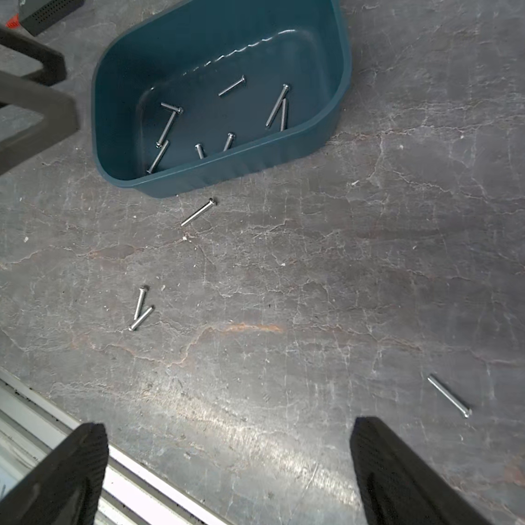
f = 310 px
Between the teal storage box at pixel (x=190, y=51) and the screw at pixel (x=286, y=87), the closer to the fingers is the screw.
